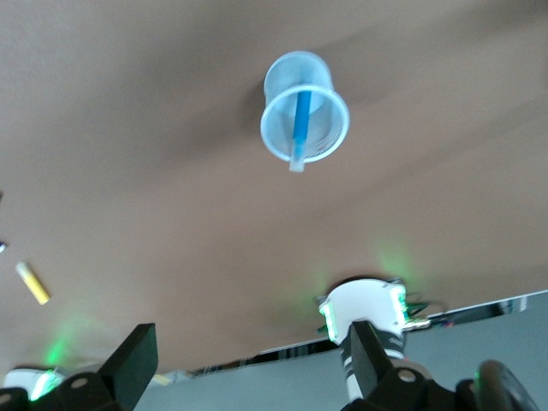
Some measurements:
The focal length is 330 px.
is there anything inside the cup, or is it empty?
it's not empty, there's a blue stick-like thing in it.
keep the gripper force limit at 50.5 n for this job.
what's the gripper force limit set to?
50.5 n
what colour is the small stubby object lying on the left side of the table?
it's mostly yellow with a whitish end.
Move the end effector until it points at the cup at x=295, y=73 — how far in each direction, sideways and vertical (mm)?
right: 34 millimetres, up: 180 millimetres
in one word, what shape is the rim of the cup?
round
